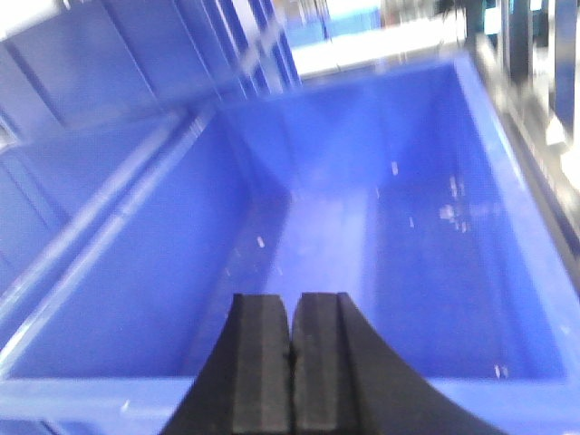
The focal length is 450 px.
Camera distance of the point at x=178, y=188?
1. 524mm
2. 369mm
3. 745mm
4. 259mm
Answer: 1. 524mm
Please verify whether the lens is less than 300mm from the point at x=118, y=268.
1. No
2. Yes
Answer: 1. No
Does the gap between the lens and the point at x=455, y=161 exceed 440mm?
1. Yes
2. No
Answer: 1. Yes
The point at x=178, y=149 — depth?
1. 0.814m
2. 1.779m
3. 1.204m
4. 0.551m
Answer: 4. 0.551m
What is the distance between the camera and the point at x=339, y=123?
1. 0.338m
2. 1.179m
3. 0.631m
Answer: 3. 0.631m
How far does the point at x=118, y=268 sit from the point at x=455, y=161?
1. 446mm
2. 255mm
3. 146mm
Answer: 1. 446mm
